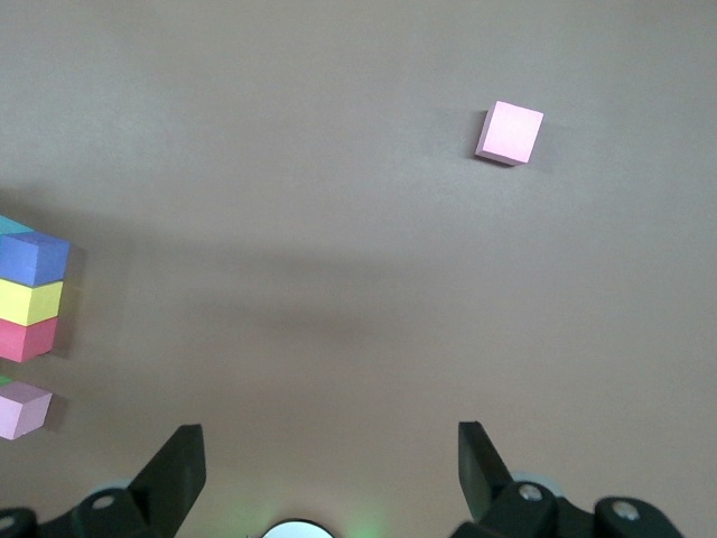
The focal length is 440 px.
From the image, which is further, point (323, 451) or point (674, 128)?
point (323, 451)

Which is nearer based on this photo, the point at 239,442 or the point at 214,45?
the point at 214,45

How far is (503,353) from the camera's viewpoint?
0.642 metres

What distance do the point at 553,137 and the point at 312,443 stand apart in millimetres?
583

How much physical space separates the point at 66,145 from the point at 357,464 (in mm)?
670

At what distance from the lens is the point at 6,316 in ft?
2.114

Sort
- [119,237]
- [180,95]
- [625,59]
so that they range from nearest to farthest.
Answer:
[625,59] → [180,95] → [119,237]

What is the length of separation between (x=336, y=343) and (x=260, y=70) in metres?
0.411

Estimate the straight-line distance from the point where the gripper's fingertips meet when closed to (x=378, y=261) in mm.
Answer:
480

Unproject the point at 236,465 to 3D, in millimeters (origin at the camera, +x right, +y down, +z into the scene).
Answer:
(-206, 324, 716)

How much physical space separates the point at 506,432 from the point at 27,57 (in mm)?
910

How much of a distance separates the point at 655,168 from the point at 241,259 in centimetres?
59.6

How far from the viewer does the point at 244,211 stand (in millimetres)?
642

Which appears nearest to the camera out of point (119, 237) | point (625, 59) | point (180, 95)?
point (625, 59)

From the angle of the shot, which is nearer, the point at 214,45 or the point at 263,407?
the point at 214,45

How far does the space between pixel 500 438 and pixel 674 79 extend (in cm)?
55.5

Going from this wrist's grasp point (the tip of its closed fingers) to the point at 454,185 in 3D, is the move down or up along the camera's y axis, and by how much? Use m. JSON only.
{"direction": "up", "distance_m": 0.179}

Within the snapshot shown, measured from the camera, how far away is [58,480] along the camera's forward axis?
752 mm

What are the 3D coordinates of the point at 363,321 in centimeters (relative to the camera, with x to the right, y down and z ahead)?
(0.3, 7.6, 65.4)

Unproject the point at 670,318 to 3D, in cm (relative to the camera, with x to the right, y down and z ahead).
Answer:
(44.0, 6.8, 61.1)

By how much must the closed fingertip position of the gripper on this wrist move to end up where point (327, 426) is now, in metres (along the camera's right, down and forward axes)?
(-0.043, 0.188, 0.525)

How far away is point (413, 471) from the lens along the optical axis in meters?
0.688

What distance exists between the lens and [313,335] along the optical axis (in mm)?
665

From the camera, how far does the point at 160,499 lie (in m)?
0.117

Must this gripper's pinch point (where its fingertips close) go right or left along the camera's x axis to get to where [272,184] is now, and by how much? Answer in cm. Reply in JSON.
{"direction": "left", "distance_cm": 11.8}

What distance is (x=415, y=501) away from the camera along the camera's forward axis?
27.41 inches

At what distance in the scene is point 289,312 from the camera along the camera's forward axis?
26.08 inches
